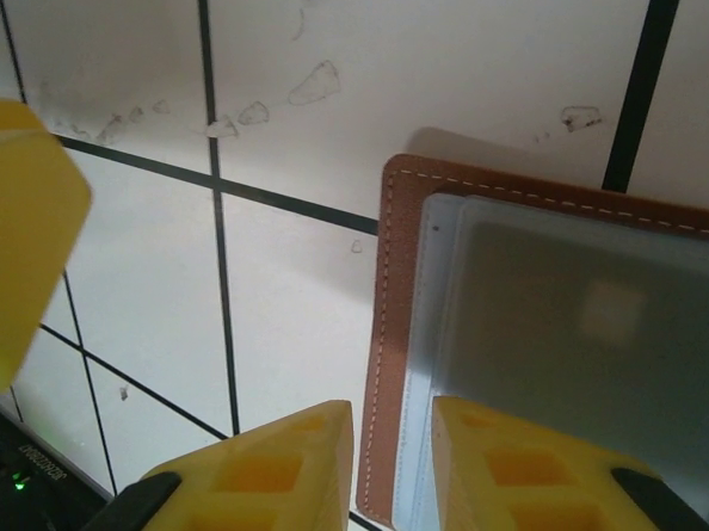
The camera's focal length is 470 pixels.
Give the up/down error between the gripper's forward axis and the credit card at x=597, y=329, measured in the wrist camera view. Answer in cm. Round it.
up 2

Give the up/down error between the gripper's forward axis and the card holder at x=394, y=318, measured in the wrist camera view. Answer in cm. Round it.
up 1

What's the forward offset of the card holder at x=394, y=318 from the fingertips along the tool axis (cm)? Round it. Digits only.
2

teleop check: sideways distance from claw to the credit card at x=597, y=329 (cm)? Round it.
right 4

